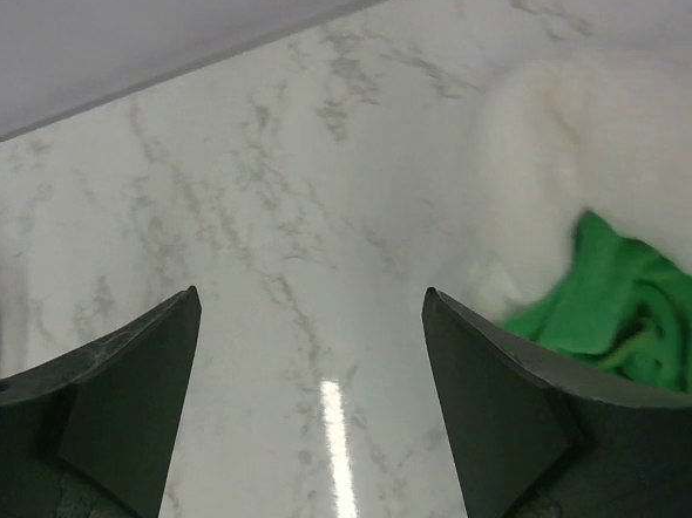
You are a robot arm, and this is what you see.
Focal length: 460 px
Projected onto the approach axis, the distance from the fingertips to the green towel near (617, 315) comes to 52 mm.
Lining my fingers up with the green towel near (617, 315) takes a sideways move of 175 mm to the right.
